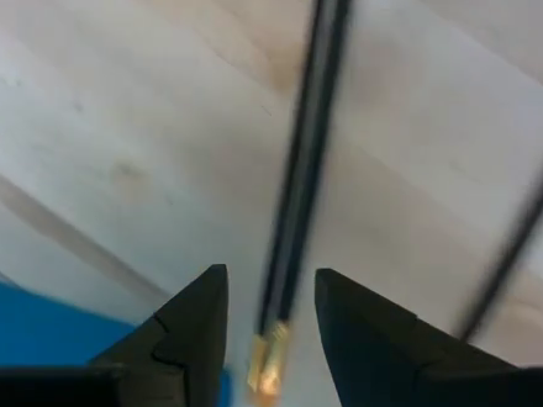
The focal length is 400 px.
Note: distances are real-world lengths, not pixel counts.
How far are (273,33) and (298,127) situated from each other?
3.0cm

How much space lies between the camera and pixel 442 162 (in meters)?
0.13

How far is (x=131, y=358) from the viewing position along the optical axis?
58 millimetres

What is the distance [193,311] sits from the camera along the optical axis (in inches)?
2.99

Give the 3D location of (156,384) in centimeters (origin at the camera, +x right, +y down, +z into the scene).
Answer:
(-1.3, 2.1, 4.4)

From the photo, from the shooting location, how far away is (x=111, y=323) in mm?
161

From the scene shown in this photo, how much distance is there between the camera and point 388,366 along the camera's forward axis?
6.8cm

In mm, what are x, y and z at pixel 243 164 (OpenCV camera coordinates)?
(-10, -13, 139)

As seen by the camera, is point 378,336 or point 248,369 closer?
point 378,336

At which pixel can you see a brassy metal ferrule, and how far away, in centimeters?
(264, 365), 15.9 centimeters

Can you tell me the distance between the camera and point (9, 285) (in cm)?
16.9

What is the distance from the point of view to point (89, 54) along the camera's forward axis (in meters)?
0.14

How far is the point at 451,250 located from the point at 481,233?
0.01m

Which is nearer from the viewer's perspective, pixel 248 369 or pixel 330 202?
pixel 330 202

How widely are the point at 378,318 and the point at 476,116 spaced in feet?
0.26

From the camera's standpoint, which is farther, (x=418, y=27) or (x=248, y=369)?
(x=248, y=369)

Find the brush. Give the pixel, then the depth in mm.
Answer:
[300,199], 138 mm

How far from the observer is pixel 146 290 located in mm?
159

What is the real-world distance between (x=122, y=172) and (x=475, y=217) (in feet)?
0.40
